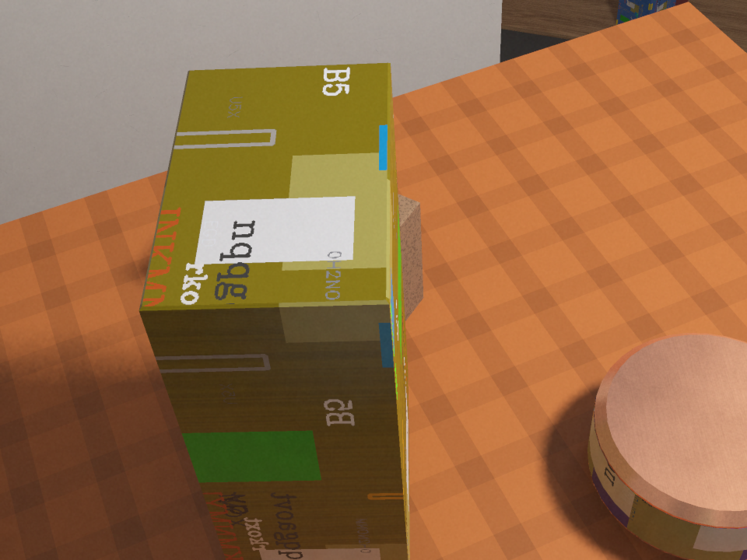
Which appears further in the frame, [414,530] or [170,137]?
[170,137]

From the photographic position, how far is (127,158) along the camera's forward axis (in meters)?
0.840

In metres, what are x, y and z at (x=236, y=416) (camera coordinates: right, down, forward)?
(-0.039, 0.039, 0.307)

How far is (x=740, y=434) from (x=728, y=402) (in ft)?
0.046

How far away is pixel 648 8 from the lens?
1766 mm

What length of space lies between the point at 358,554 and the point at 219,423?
0.090m

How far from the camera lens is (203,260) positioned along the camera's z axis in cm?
28.1

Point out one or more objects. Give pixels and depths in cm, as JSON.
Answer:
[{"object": "box", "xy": [287, 309], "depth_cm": 27.1}]

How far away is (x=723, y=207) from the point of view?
20.08 inches

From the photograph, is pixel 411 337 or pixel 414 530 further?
pixel 411 337

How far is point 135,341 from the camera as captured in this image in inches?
18.77

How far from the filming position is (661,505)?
0.373 meters

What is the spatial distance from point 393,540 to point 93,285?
0.699 ft

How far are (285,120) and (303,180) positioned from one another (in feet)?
0.088

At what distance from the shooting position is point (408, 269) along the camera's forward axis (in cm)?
45.4

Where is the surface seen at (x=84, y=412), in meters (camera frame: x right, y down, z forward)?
(-0.122, 0.056, 0.453)

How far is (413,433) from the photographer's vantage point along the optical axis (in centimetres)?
43.6
